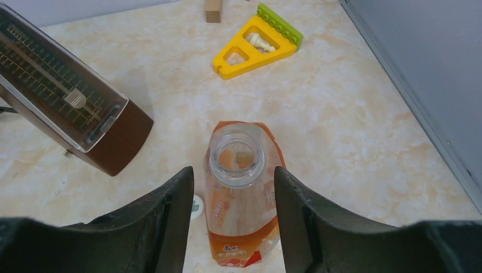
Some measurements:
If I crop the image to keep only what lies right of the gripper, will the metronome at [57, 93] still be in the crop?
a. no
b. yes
a.
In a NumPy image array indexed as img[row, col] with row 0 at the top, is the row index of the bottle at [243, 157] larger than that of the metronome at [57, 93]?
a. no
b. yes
b.
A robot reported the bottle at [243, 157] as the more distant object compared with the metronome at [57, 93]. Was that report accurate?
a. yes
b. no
b.
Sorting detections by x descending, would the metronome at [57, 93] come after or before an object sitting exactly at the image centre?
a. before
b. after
b.
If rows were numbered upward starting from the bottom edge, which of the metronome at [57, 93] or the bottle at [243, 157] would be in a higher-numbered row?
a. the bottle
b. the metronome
b.
